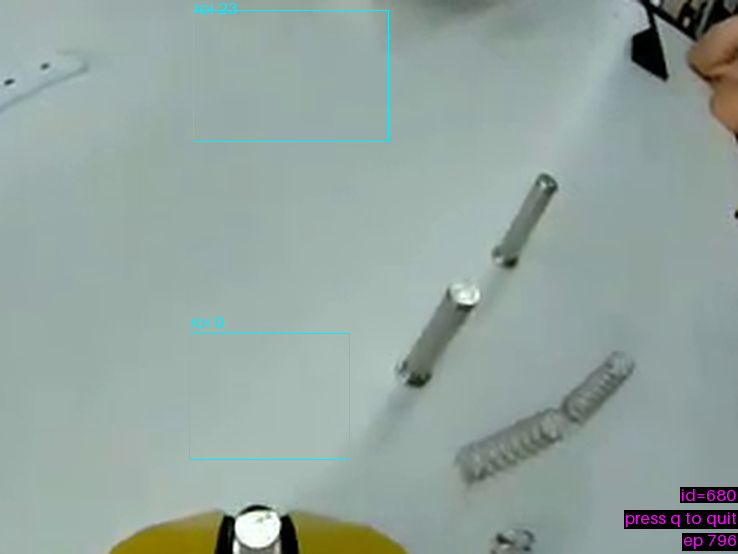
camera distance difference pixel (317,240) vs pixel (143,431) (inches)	3.3
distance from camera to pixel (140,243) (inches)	8.8
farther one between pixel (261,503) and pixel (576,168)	pixel (576,168)
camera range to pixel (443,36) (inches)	19.3
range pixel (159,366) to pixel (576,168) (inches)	13.3
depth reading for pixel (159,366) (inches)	7.3
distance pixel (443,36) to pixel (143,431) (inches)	19.2
